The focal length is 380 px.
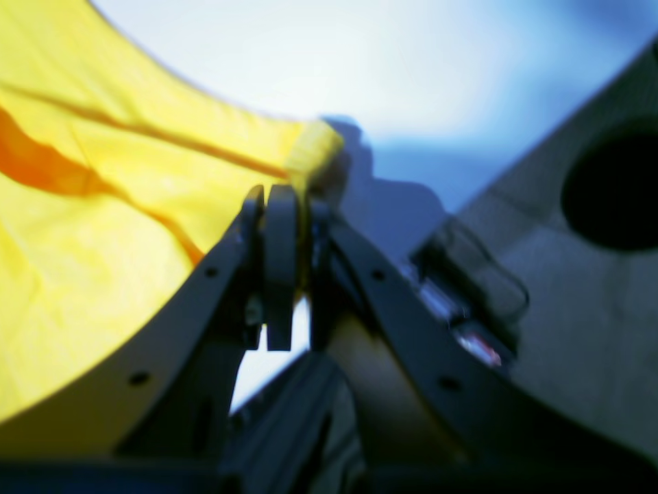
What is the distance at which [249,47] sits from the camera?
11.2 cm

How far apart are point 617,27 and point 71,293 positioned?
22.0cm

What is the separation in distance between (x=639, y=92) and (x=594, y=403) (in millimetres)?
645

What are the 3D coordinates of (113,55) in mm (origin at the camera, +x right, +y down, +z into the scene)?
(-77, -69, 127)

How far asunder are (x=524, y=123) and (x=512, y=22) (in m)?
0.023

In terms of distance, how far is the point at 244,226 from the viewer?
0.307 feet

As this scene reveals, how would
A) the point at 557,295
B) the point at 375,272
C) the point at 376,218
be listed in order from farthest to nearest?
the point at 557,295 > the point at 376,218 > the point at 375,272

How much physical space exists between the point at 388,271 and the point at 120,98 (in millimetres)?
119

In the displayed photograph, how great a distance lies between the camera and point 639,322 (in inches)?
31.16

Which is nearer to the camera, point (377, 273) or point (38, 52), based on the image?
point (377, 273)

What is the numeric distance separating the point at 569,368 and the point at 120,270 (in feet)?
3.196

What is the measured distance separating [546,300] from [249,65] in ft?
2.872

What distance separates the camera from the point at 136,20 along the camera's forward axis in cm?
12.0

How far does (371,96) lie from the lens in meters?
0.106

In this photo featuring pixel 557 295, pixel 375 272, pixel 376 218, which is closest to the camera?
pixel 375 272

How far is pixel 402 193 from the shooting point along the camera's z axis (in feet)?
0.374

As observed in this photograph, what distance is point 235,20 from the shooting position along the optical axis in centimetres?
11.0

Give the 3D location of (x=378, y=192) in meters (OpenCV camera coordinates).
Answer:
(0.015, -0.016, 0.116)

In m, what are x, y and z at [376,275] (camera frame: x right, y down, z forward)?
(0.010, 0.006, 0.084)

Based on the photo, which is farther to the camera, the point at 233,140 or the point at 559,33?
the point at 233,140

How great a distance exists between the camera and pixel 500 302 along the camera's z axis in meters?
0.861

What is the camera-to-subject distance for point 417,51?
9.9cm

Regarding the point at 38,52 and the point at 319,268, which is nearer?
the point at 319,268
